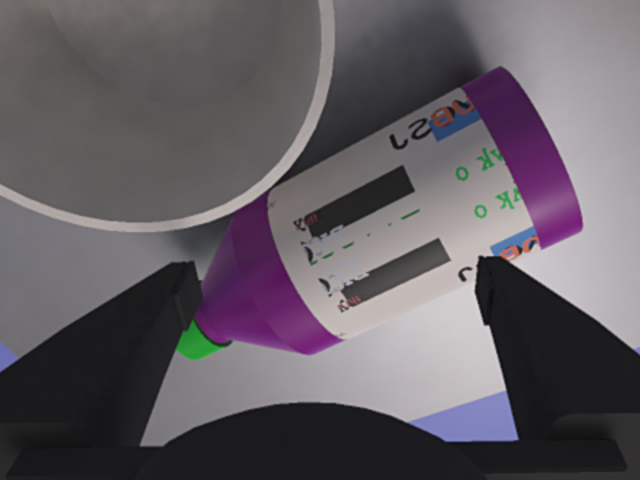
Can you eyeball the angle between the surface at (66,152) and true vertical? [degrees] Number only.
10
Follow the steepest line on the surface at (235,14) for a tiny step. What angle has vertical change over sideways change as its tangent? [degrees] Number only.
0
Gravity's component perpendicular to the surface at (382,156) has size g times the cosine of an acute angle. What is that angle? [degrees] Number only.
72
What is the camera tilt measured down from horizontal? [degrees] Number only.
57
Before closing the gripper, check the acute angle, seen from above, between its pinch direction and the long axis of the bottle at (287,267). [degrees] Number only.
27
